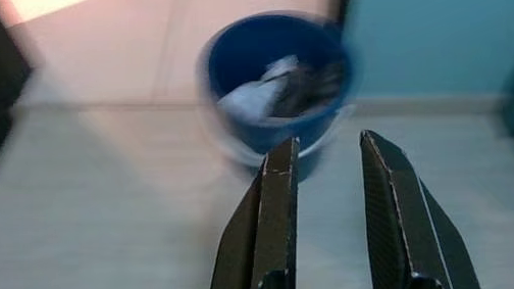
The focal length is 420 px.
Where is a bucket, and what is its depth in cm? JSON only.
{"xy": [257, 40], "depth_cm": 87.5}
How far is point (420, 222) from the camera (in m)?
0.075
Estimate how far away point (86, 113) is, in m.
1.008
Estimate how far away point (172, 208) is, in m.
0.861
